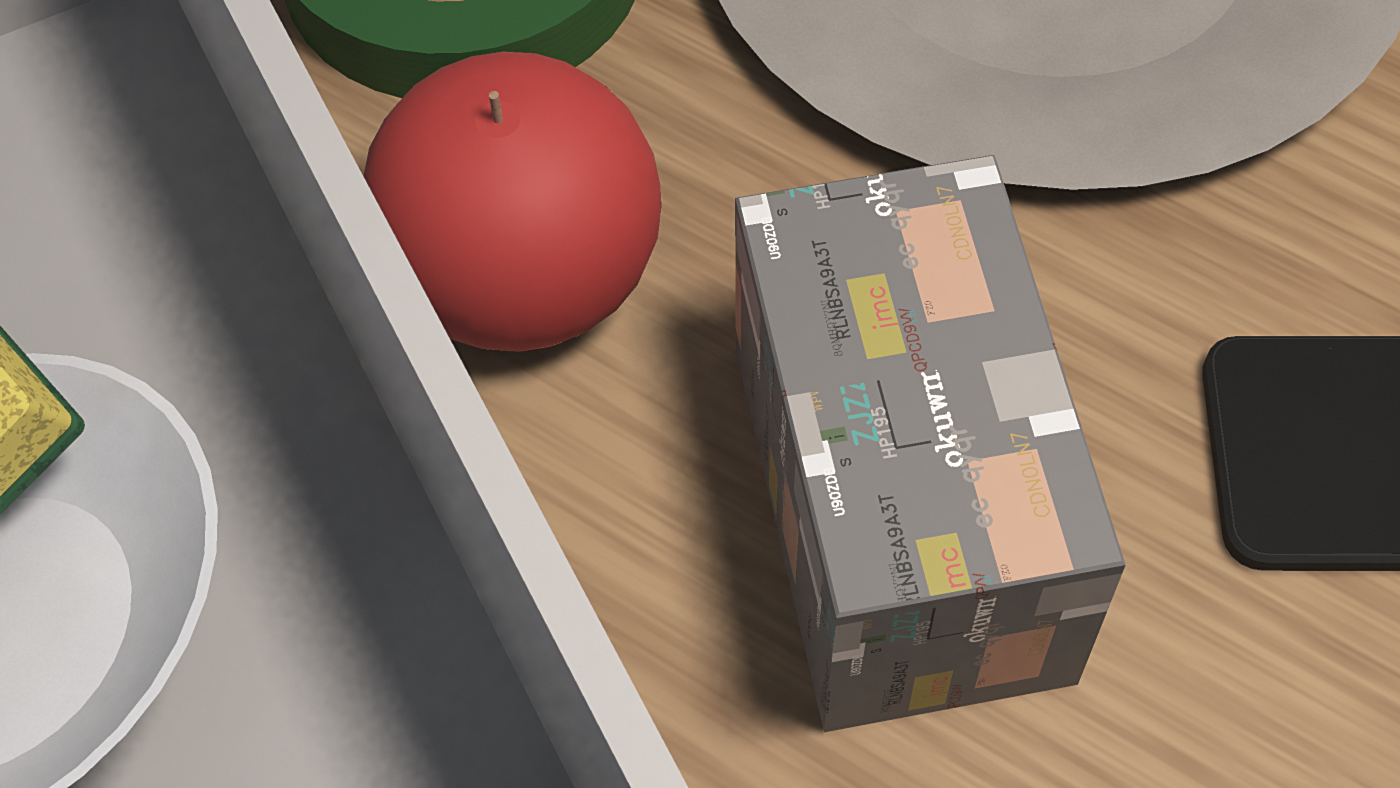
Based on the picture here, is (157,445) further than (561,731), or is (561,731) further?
(157,445)

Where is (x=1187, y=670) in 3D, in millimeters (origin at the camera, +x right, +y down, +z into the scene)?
(125, 71, 528)

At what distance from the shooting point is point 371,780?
0.514m

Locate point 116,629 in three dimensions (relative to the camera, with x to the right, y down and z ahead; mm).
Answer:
(-144, 58, 506)

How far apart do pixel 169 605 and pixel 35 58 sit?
21.8cm

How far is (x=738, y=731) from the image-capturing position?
1.713 ft

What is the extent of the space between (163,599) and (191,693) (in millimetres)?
39

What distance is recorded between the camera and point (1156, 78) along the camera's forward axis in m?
0.612

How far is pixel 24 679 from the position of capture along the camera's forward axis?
50.3 cm

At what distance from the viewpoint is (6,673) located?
0.505 meters

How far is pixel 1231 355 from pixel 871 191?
0.123 metres

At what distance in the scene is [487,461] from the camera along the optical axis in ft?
1.397

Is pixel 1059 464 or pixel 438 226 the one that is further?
pixel 438 226

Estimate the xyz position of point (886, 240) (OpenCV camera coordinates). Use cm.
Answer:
(4.6, -3.8, 50.4)

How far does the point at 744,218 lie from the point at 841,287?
0.031 m

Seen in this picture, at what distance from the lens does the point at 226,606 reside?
538 millimetres

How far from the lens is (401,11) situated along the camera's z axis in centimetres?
60.7

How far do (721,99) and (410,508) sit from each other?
16.1 cm

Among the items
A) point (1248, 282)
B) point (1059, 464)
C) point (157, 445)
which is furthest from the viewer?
point (1248, 282)

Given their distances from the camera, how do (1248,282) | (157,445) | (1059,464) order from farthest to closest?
(1248,282)
(157,445)
(1059,464)

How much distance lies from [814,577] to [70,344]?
0.760 ft

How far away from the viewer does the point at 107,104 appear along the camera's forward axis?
619 millimetres
